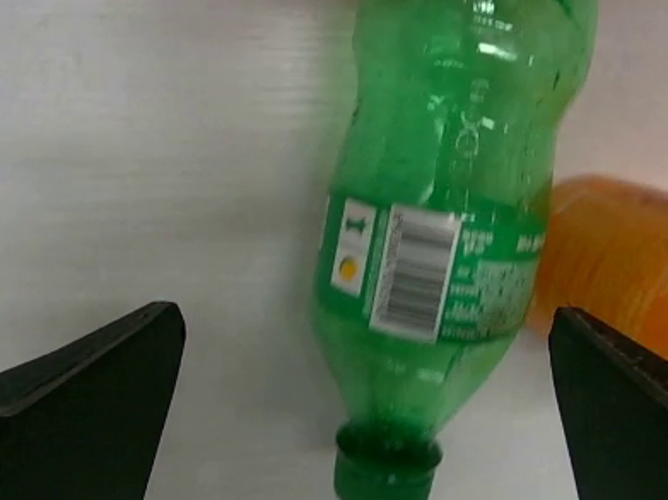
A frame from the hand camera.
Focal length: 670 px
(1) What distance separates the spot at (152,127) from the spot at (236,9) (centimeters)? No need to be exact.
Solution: The 3D distance between the spot at (152,127) and the spot at (236,9) comes to 4 cm.
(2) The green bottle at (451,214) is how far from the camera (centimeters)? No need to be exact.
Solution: The scene depth at the green bottle at (451,214) is 16 cm.
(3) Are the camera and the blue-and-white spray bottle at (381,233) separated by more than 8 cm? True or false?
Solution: I can't answer that: there isn't a blue-and-white spray bottle in the photo.
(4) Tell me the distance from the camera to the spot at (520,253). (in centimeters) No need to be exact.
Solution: Looking through the camera, the spot at (520,253) is about 16 cm away.
